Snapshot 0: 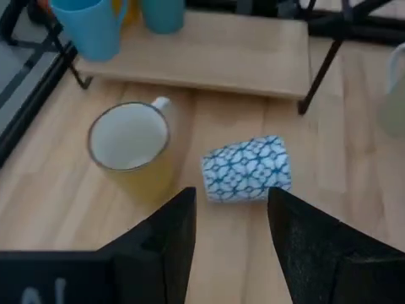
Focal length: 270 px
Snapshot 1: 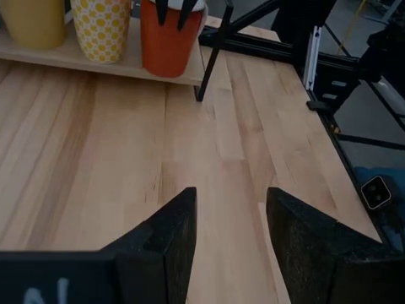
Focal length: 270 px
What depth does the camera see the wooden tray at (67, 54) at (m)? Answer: 0.451 meters
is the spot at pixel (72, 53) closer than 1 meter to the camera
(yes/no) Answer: yes
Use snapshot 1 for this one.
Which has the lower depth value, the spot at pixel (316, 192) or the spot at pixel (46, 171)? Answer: the spot at pixel (46, 171)
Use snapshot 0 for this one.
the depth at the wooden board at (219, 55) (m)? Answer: 0.487 meters
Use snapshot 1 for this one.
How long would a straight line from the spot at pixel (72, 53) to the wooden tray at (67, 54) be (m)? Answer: 0.007 meters
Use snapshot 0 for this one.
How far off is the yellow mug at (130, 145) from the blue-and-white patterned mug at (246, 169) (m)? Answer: 0.139 meters
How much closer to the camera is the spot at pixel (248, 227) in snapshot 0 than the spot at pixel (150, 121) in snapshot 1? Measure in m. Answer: 0.088 meters
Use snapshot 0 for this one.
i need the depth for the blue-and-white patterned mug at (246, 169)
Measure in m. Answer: 0.330 meters
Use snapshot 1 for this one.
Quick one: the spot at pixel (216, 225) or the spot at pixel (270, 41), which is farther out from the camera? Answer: the spot at pixel (270, 41)
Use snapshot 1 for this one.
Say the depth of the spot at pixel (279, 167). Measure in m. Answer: 0.457 meters
